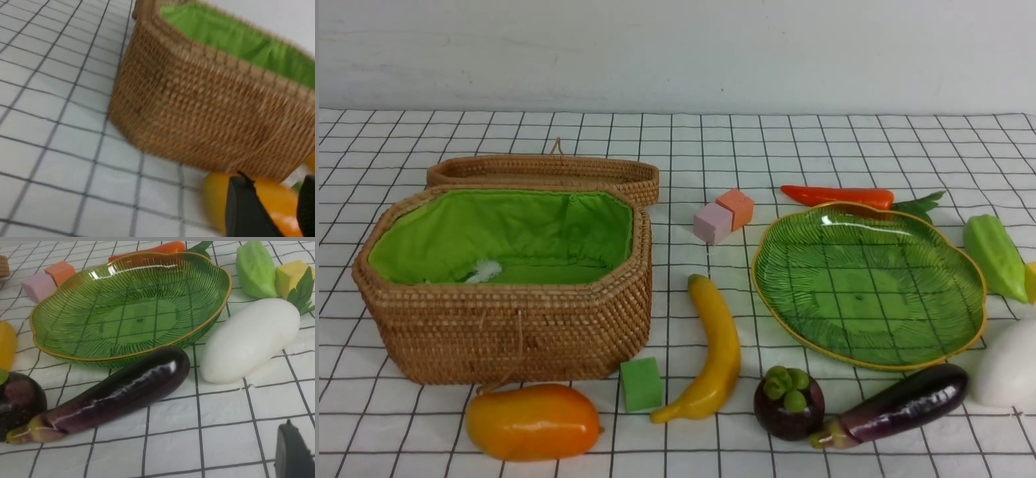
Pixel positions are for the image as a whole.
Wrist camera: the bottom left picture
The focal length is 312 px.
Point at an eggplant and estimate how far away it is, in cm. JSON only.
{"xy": [118, 393], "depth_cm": 27.8}
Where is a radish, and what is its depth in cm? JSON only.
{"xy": [248, 341], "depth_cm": 29.5}
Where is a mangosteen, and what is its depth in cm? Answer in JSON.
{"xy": [7, 407], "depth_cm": 26.7}
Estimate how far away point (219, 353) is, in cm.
29.0
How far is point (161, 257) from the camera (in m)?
0.488
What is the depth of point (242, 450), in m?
0.249
